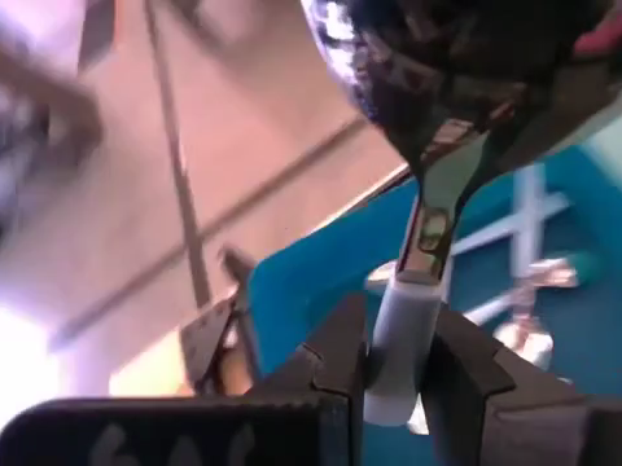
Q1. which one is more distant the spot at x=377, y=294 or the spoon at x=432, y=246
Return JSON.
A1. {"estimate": "spot at x=377, y=294"}

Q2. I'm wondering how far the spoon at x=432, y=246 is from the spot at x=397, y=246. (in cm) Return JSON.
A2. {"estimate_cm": 27.1}

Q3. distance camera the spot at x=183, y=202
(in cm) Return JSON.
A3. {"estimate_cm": 199.7}

